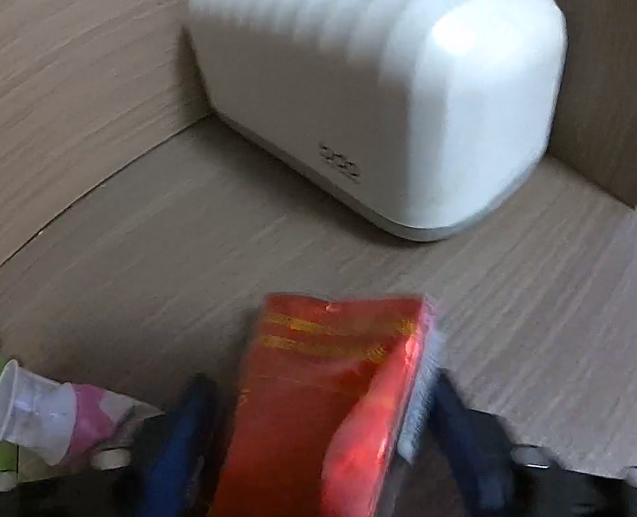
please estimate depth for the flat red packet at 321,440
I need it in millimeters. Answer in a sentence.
In camera coordinates, the flat red packet at 321,440 has a depth of 83 mm.
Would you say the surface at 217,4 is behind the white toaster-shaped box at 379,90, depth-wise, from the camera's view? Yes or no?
yes
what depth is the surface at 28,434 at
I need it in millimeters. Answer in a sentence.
The estimated depth of the surface at 28,434 from the camera is 91 mm.
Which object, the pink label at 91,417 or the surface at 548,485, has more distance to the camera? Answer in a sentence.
Of the pink label at 91,417 and the surface at 548,485, the more distant from the viewpoint is the pink label at 91,417.
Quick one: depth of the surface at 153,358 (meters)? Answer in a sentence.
The z-distance from the camera to the surface at 153,358 is 0.142 m.
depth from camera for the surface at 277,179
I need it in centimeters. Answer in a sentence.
Seen from the camera, the surface at 277,179 lies at a depth of 19.4 cm.
